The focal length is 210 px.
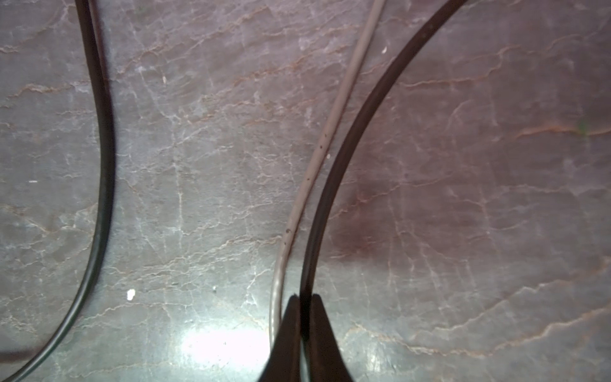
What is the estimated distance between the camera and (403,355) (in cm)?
12.1

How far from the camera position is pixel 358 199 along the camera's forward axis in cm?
12.2

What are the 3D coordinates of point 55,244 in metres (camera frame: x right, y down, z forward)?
(-0.165, 0.037, 0.144)

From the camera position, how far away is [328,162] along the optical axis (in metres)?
0.123

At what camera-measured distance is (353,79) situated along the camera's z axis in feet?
0.398

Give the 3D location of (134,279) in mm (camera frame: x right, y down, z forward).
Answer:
(-108, 57, 138)

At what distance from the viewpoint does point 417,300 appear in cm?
12.0

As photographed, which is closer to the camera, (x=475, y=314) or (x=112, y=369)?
(x=475, y=314)

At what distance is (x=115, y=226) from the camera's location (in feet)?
0.456

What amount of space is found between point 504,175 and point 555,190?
0.084 feet

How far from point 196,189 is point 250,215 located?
1.47 inches

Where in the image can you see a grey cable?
(314, 166)

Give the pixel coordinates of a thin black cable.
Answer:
(347, 149)

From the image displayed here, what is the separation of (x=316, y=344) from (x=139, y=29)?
0.615 feet

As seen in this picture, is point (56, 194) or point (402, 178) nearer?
point (402, 178)

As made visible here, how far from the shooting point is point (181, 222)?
0.440 feet

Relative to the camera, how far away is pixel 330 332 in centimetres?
7.1
